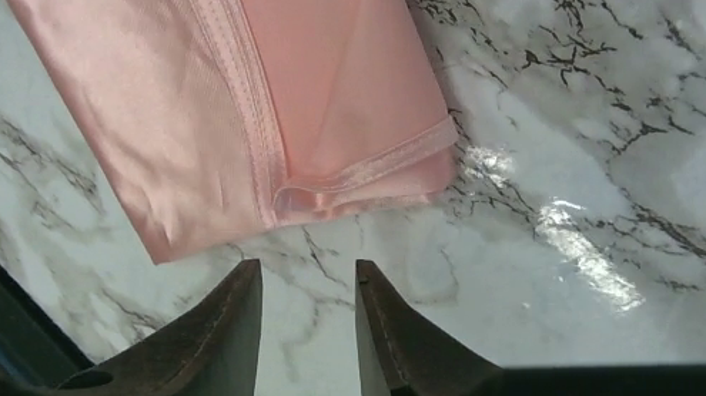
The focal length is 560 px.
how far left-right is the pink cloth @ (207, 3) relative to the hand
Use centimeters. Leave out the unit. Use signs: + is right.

-4.1

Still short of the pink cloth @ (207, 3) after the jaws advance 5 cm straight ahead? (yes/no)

yes

